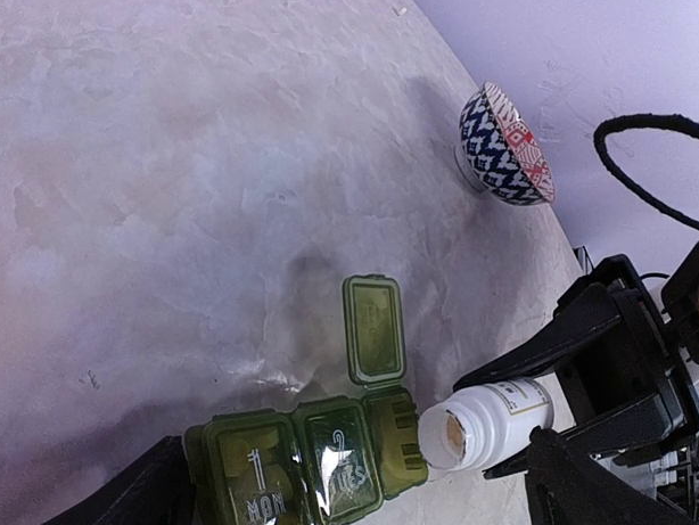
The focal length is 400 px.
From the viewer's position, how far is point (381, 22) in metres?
0.35

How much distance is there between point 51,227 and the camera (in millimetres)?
101

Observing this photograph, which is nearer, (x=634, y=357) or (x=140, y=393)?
(x=140, y=393)

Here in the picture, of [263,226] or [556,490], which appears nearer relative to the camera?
[556,490]

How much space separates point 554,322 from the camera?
15.4cm

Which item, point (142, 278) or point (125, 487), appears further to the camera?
point (142, 278)

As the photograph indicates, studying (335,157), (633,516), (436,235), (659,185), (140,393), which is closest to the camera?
(633,516)

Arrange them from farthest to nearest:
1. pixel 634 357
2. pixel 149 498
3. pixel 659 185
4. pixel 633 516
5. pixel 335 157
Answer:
1. pixel 659 185
2. pixel 335 157
3. pixel 634 357
4. pixel 149 498
5. pixel 633 516

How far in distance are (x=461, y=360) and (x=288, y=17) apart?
0.812 ft

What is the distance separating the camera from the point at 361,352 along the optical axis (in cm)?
14.2

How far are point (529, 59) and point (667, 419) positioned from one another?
558mm

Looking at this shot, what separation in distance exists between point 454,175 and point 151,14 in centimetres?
24.7

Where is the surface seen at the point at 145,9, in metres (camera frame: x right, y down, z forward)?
(-0.101, -0.124, 0.153)

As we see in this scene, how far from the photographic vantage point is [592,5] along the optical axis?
0.42 m

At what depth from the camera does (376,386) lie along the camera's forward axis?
14.3cm

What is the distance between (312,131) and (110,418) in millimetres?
166

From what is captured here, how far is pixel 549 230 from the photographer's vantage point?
471mm

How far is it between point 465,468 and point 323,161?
15.7 centimetres

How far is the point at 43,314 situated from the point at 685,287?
7.99 inches

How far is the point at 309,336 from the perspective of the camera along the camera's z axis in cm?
15.6

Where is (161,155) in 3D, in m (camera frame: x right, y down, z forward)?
(-0.071, -0.040, 0.138)

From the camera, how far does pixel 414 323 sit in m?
0.21

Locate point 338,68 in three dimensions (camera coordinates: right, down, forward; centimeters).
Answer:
(-0.8, -13.1, 25.1)
